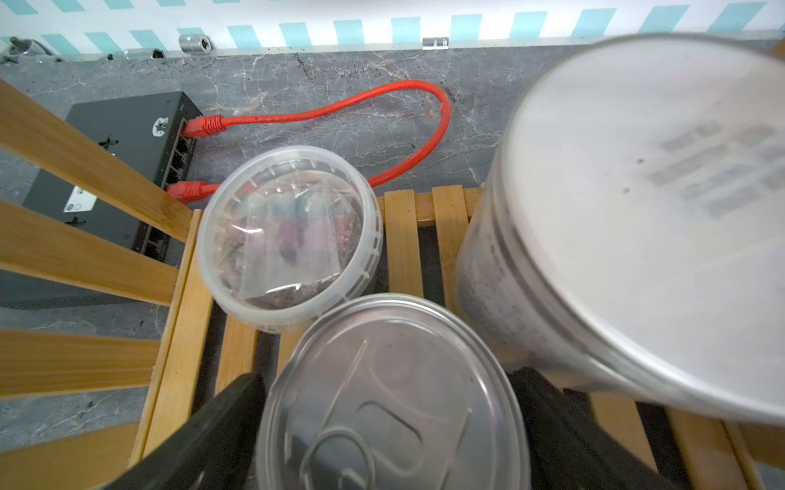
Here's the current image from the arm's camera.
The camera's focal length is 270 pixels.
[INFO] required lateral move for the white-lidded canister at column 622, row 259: Right.
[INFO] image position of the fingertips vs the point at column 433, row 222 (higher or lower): Lower.
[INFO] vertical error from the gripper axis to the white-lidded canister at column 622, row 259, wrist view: Up 6.0cm.
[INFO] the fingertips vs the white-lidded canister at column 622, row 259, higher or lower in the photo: Lower.
